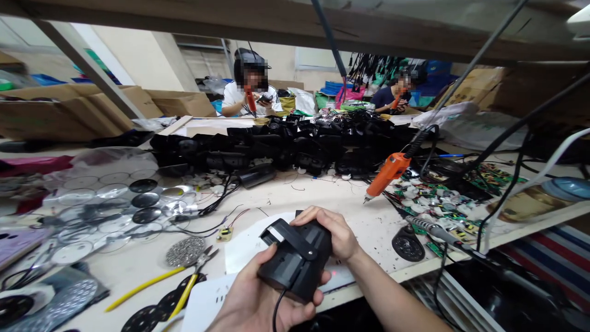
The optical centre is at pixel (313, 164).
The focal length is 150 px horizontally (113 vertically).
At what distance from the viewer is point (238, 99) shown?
3.632ft

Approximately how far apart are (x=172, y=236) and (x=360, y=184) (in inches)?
21.26

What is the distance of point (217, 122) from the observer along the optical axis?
956 millimetres

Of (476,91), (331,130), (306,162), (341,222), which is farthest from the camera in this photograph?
(476,91)

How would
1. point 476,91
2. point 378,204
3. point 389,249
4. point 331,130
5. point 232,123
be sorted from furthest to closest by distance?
1. point 476,91
2. point 232,123
3. point 331,130
4. point 378,204
5. point 389,249

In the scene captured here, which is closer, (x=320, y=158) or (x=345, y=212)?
(x=345, y=212)

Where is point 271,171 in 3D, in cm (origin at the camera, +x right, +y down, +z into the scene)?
(-13.8, 3.1, 48.0)

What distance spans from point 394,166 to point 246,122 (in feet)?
3.004

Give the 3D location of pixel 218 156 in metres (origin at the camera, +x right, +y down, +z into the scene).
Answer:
(-0.308, -0.035, 0.470)

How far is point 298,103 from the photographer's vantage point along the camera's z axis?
2.574m

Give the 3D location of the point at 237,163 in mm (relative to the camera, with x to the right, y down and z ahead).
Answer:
(-243, -6, 467)

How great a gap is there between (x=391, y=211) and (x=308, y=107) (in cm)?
265.6

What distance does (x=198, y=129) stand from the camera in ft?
2.812

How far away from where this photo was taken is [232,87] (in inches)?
42.83

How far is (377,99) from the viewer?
153.1 cm

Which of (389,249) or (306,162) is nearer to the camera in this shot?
(389,249)

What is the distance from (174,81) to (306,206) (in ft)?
5.717

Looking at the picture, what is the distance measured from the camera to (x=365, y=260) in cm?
22.4

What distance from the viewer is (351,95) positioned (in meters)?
2.259

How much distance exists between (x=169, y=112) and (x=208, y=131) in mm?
403

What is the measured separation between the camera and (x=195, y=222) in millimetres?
363

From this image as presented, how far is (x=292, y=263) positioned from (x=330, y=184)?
35.4 cm
